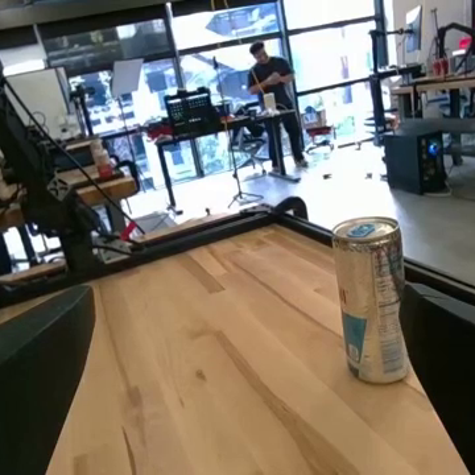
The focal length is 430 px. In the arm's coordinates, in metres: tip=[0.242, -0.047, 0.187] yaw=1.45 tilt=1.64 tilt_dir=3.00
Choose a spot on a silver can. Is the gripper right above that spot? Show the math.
Silver can: at (367, 236)
Where the gripper would land: below the image
Offset right in the image ≈ 0.095 m
Offset up in the image ≈ 0.213 m
Image right, in the arm's axes = (cos(yaw), sin(yaw)) = (cos(1.45), sin(1.45)) = (0.121, 0.993)
Image up, in the arm's axes = (-sin(yaw), cos(yaw)) = (-0.993, 0.121)
Move = offset right * image right + offset up * image up = 0.095 * (0.121, 0.993) + 0.213 * (-0.993, 0.121) = (-0.200, 0.120) m
Target = tip + move = (0.242, -0.047) + (-0.200, 0.120) = (0.042, 0.073) m
Distance to move = sqrt((-0.200)^2 + 0.120^2) = 0.233 m
Lined up (within 0.02 m)? 0.233 >= 0.02, so no
